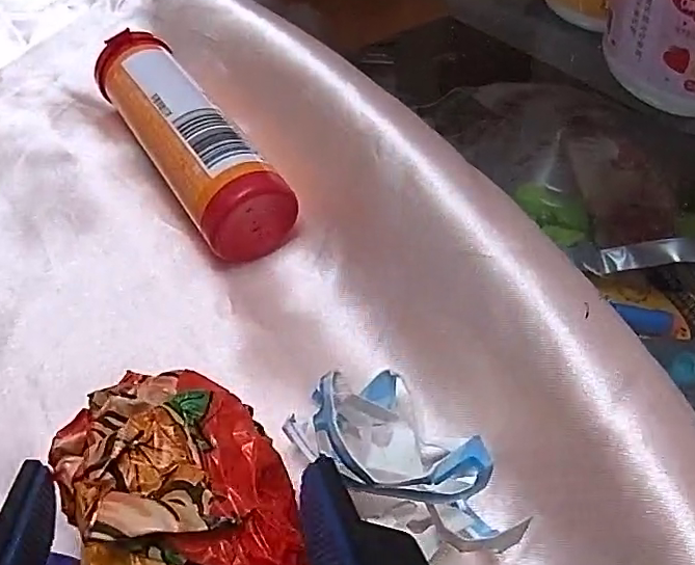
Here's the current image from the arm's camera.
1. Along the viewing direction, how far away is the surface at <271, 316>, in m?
0.168 meters
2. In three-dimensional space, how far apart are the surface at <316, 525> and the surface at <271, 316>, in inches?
3.0 inches
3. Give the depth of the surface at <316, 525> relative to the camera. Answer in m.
0.100 meters
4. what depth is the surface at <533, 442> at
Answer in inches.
5.3 inches
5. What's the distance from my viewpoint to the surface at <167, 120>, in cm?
18.5 centimeters
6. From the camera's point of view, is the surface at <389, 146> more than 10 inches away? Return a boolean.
false
